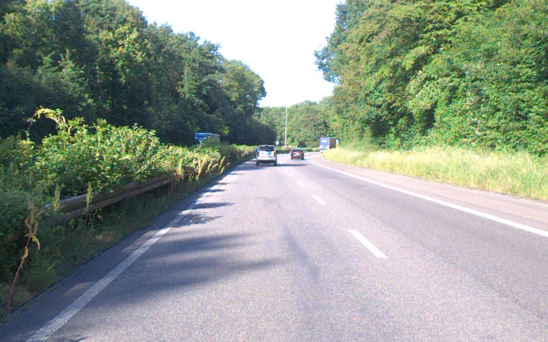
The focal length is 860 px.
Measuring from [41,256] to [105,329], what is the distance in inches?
131

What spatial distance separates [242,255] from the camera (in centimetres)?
1241

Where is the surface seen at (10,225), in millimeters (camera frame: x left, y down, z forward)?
(2648, 519, 8730)

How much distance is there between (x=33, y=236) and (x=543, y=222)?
38.6ft

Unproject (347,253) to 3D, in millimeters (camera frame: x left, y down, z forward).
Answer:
(-1090, 1155, 12679)

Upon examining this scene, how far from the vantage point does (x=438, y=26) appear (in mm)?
60149

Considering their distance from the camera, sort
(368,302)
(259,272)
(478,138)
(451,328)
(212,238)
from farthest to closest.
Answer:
(478,138)
(212,238)
(259,272)
(368,302)
(451,328)

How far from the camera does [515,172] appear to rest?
30.7 metres

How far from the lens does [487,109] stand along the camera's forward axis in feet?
152

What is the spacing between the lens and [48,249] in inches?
398

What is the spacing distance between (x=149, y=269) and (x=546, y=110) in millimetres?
28914

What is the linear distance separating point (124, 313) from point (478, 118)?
4142 centimetres

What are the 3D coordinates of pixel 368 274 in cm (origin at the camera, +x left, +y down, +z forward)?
(-117, 121, 1063)

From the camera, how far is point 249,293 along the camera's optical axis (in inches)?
360

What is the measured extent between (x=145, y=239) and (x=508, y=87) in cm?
2821

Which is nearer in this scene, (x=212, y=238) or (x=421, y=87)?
(x=212, y=238)

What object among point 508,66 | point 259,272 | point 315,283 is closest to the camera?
point 315,283

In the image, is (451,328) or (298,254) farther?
(298,254)

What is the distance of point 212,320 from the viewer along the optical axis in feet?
25.3

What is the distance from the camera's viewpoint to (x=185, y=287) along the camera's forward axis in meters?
9.56

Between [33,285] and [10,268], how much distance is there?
0.36m

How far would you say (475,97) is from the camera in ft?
157
